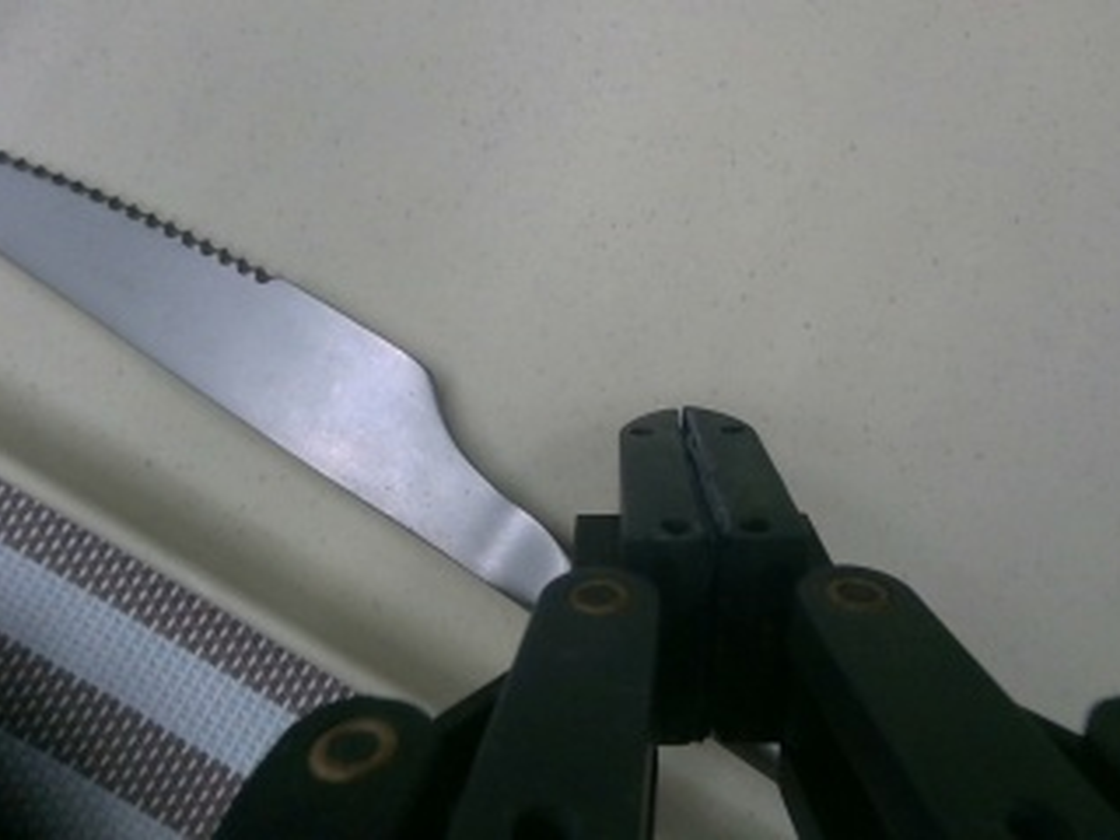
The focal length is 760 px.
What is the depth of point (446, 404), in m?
0.116
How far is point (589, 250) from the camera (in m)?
0.118
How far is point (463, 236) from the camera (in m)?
0.118
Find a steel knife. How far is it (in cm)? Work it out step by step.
Position in the image: (278, 351)
Edge pixels: (193, 388), (268, 274)
Span in pixels = sqrt((268 - 193)**2 + (388 - 274)**2) = 136 px
True span ~ 2.1 cm
Distance from the camera = focal length * true span / span in pixels = 760 * 2.1 / 136 = 11.7 cm
